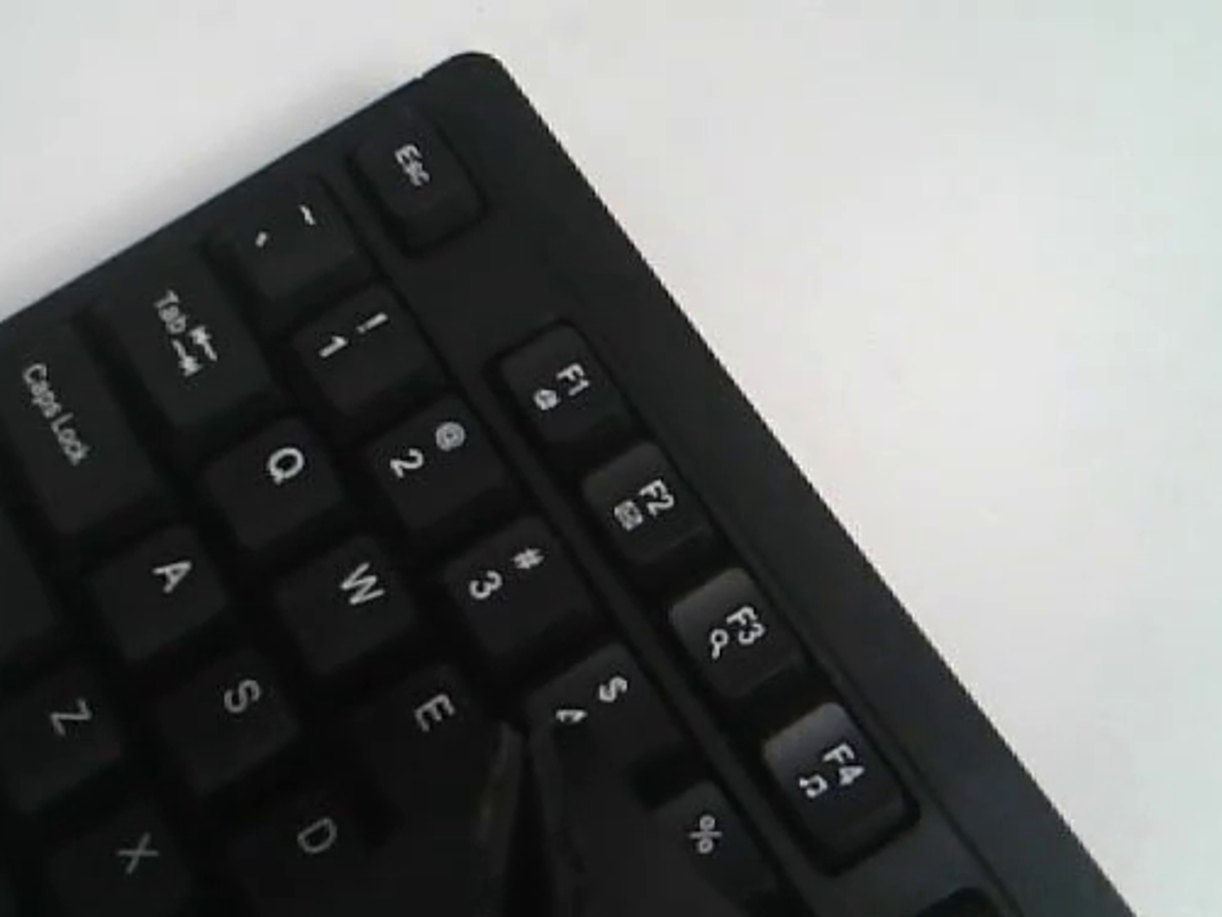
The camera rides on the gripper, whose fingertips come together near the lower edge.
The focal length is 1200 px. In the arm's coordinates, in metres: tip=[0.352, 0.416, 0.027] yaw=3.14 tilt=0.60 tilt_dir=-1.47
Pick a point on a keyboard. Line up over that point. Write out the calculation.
Keyboard: at (128, 615)
Spot straight below the gripper: (529, 869)
Offset right in the image ≈ -0.050 m
Offset up in the image ≈ 0.030 m
Image right, in the arm's axes = (cos(yaw), sin(yaw)) = (cos(3.14), sin(3.14)) = (-1.000, 0.002)
Image up, in the arm's axes = (-sin(yaw), cos(yaw)) = (-0.002, -1.000)
Move = offset right × image right + offset up × image up = -0.050 × (-1.000, 0.002) + 0.030 × (-0.002, -1.000) = (0.050, -0.030) m
Goal = tip + move = (0.352, 0.416) + (0.050, -0.030) = (0.402, 0.386) m
Distance to move = √(0.050² + (-0.030)²) = 0.058 m
Already lined up (within 0.02 m)? 0.058 ≥ 0.02, so no
